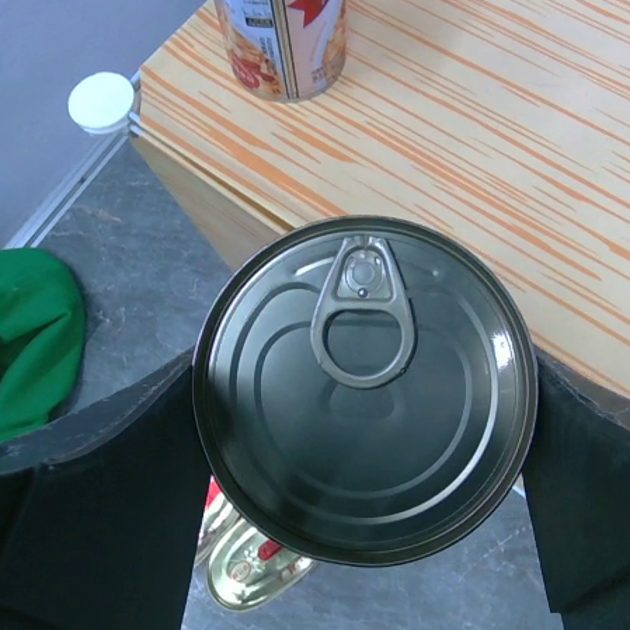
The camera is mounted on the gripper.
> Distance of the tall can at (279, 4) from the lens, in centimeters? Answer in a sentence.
Relative to the camera, the tall can at (279, 4) sits at a depth of 23.2 centimeters.
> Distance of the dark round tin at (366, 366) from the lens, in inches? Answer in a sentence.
The estimated depth of the dark round tin at (366, 366) from the camera is 4.5 inches.
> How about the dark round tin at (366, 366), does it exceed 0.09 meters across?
no
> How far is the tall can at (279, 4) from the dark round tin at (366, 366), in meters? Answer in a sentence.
Taking depth into account, the tall can at (279, 4) and the dark round tin at (366, 366) are 0.186 meters apart.
